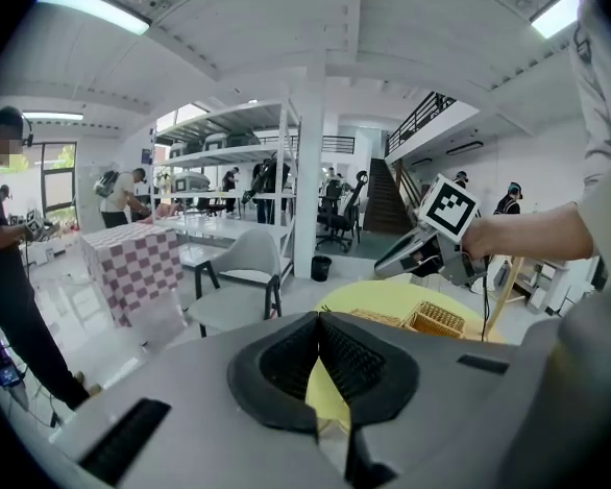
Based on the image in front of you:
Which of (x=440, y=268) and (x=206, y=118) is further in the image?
(x=206, y=118)

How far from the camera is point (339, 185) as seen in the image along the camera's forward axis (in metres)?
3.449

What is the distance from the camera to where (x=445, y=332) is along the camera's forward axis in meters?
0.258

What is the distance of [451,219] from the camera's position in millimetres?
157

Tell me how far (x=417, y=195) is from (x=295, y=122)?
3.606m

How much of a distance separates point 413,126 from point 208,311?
243.84 inches

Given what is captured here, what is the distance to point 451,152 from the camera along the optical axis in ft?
8.427

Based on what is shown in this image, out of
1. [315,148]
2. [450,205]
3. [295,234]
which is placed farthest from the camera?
[295,234]

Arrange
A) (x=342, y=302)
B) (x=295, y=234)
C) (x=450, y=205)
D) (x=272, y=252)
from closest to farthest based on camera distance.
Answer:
(x=450, y=205) < (x=342, y=302) < (x=272, y=252) < (x=295, y=234)

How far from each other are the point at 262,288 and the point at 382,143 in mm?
7605

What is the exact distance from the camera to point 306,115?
1.412m

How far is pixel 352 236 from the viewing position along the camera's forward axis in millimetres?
2799

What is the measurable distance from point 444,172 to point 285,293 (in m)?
5.110

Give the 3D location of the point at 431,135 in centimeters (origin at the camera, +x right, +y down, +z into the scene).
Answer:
(277.0, -242.3, 240.0)

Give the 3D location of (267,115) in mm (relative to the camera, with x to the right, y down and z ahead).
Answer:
(-410, -1307, 1297)

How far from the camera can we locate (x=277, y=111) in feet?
3.969

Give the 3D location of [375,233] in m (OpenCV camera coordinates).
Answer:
(1.567, -0.247, 3.293)

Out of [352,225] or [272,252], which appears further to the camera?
[352,225]

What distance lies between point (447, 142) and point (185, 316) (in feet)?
18.787

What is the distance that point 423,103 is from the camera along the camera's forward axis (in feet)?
8.538

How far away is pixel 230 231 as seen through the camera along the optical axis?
63.17 inches

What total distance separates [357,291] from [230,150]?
5.020 ft

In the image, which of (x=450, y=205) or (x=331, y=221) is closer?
(x=450, y=205)
